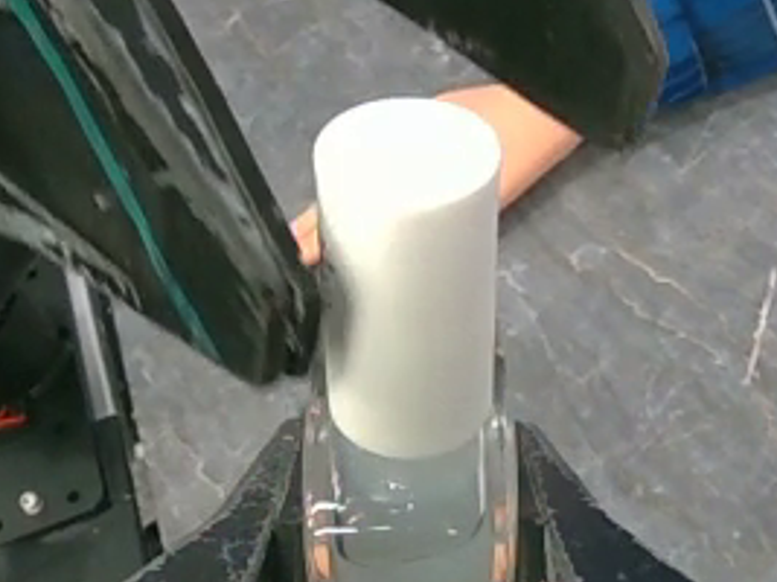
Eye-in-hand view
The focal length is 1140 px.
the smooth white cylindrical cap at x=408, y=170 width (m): 0.013
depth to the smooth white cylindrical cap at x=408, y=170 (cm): 9.1
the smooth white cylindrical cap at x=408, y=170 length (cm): 3.3
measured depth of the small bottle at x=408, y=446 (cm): 10.5
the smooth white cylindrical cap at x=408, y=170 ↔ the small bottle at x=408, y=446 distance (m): 0.028
